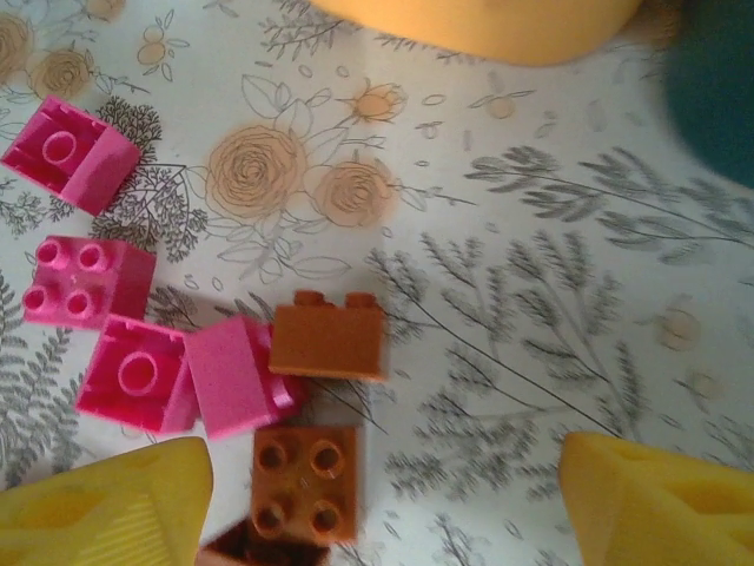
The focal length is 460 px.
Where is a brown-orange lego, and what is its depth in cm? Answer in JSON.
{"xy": [323, 339], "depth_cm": 13.0}
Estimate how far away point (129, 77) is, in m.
0.20
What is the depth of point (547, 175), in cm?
16.7
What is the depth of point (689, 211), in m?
0.16
